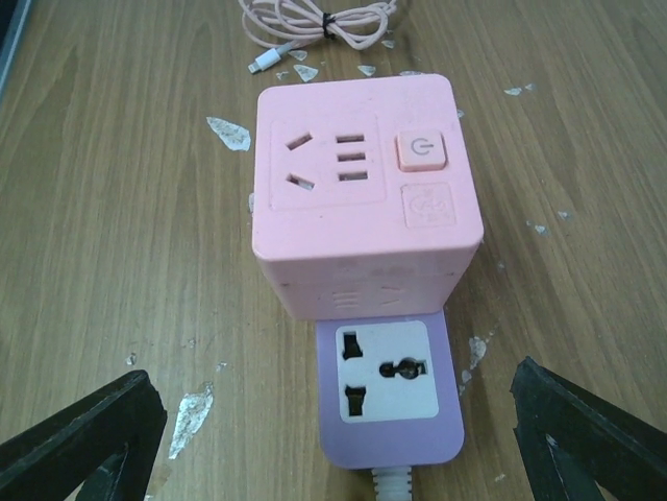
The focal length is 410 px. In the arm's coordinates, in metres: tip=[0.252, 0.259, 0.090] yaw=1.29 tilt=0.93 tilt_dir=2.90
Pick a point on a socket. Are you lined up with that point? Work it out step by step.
Socket: pixel (367, 428)
Where the gripper would land if lowered straight down: (343, 412)
Offset right in the image ~ 0.008 m
Offset up in the image ~ -0.005 m
Image right, in the arm's axes = (cos(yaw), sin(yaw)) = (cos(1.29), sin(1.29)) = (0.277, 0.961)
Image up, in the arm's axes = (-sin(yaw), cos(yaw)) = (-0.961, 0.277)
Move = offset right * image right + offset up * image up = 0.008 * (0.277, 0.961) + (-0.005) * (-0.961, 0.277) = (0.007, 0.006) m
Target = tip + move = (0.252, 0.259) + (0.007, 0.006) = (0.259, 0.265) m
Length of the move = sqrt(0.007**2 + 0.006**2) = 0.009 m
Lined up (within 0.02 m)? 0.009 < 0.02, so yes
